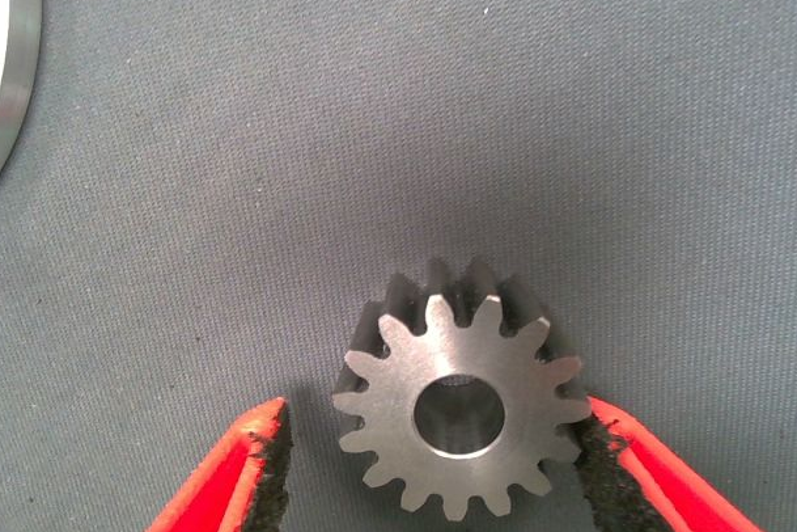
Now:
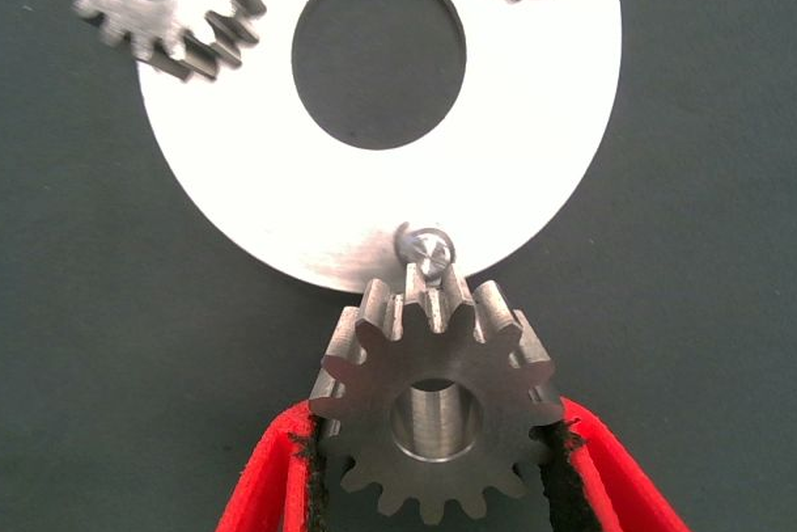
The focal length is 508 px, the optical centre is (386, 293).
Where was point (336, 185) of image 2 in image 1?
out of view
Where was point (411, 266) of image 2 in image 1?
moved
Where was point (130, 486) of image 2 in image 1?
out of view
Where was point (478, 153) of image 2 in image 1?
out of view
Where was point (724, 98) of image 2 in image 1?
out of view
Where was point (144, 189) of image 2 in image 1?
out of view
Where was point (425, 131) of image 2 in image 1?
out of view
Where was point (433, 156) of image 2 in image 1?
out of view
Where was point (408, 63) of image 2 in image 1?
out of view
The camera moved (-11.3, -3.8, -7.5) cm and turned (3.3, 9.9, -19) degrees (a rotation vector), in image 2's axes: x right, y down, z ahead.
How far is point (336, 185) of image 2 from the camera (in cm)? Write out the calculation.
Match in image 1: out of view, so can't triangulate
Depth by eye ≈ 15.6 cm
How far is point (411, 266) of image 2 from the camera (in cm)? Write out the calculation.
Match in image 1: it moved, so can't triangulate
Depth by eye ≈ 10.4 cm
